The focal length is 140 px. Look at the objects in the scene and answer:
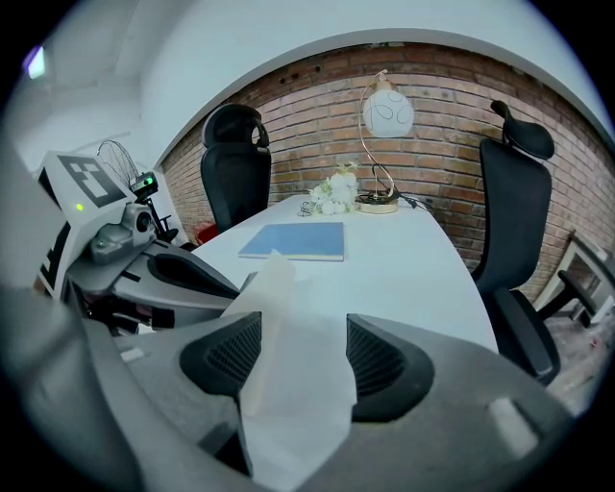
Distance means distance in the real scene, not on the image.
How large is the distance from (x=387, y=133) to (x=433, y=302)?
1.255 ft

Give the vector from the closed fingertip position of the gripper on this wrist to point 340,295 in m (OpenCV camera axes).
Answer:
(0.051, 0.012, 0.072)

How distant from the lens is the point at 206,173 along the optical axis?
316mm

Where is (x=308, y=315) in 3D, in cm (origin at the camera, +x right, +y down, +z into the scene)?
(0.3, 8.2, 15.9)

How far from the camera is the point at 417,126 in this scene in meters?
0.40

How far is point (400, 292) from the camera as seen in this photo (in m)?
0.16

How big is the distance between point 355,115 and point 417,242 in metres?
0.59

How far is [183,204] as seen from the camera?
5.244 feet

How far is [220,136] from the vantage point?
0.38 metres

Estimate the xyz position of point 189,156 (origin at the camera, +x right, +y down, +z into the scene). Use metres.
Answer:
(-1.138, -0.868, 1.077)

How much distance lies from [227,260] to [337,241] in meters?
0.23

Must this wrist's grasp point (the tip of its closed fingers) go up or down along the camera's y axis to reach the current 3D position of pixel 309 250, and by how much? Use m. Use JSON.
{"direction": "up", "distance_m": 0.043}

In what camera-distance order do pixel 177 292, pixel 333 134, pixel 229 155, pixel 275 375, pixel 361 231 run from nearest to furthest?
pixel 177 292
pixel 275 375
pixel 361 231
pixel 229 155
pixel 333 134

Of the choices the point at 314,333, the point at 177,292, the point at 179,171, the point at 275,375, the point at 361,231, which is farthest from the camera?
the point at 179,171

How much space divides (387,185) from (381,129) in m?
0.35

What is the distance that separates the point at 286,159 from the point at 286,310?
78.0cm

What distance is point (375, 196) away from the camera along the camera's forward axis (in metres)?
0.42

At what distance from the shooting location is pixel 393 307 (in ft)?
0.49

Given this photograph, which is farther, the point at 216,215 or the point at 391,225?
the point at 216,215

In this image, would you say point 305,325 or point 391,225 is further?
point 391,225

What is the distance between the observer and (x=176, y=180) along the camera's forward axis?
140.6cm

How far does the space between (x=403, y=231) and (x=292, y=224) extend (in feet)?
0.89

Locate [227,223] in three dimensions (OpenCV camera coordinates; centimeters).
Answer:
(-25.8, -7.0, 44.3)

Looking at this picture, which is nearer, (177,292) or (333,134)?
(177,292)

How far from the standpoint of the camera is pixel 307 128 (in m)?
0.59

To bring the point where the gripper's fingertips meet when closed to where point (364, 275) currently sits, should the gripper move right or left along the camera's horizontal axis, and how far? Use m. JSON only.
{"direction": "right", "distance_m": 0.093}

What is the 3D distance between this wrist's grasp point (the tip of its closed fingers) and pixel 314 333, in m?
0.05
